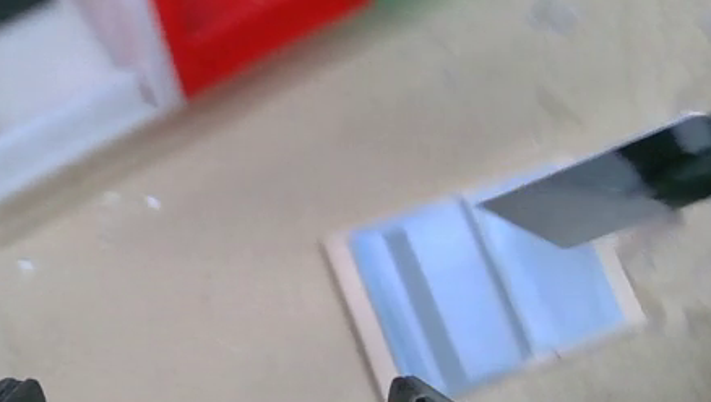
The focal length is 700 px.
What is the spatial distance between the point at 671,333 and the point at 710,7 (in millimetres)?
219

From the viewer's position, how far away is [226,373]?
1.100 ft

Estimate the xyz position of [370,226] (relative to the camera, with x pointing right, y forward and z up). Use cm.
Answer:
(0.7, 37.9, -1.4)

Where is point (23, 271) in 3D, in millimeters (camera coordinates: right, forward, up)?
(-162, 321, -34)

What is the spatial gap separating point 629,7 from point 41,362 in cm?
40.9

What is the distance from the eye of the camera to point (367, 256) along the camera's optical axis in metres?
0.372

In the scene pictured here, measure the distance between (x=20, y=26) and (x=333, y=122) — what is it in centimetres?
17.5

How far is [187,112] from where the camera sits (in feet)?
1.218

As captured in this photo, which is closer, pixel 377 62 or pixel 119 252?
pixel 119 252

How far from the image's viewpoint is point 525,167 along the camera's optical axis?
0.421 meters

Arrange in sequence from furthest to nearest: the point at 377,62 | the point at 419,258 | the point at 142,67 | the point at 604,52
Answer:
1. the point at 604,52
2. the point at 377,62
3. the point at 419,258
4. the point at 142,67

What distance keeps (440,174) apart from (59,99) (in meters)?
0.210

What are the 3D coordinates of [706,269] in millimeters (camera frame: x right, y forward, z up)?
(201, 436, -42)

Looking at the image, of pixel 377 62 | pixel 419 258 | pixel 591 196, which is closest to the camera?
pixel 591 196

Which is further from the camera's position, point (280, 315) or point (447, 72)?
point (447, 72)

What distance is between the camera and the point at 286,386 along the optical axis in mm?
342

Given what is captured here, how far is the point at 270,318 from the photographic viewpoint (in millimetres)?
351

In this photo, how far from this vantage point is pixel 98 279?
13.01 inches

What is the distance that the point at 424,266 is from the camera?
1.237 ft

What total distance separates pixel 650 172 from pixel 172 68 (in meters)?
0.218

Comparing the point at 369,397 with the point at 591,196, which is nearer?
the point at 591,196

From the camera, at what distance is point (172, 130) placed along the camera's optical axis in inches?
14.40

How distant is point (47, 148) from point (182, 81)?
2.84 inches
